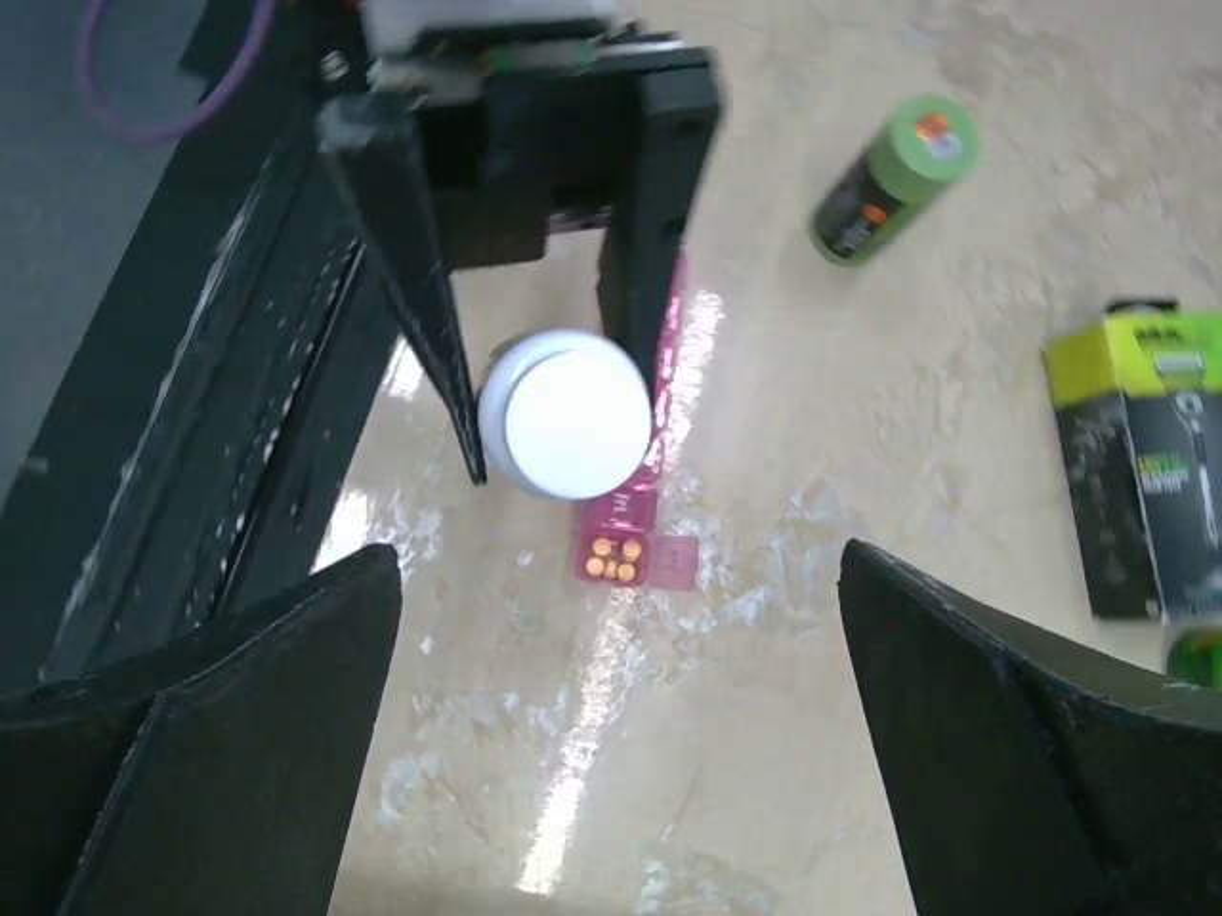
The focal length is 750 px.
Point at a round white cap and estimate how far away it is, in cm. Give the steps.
Position in the image: (579, 418)
Edges: (578, 350), (578, 499)
Size in the image = 499 - 350 = 149 px
True size ≈ 3.9 cm
Depth = focal length * true size / size in the image = 750 * 3.9 / 149 = 19.6 cm
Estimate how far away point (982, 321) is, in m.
0.491
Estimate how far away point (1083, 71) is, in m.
0.540
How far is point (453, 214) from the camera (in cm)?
23.3
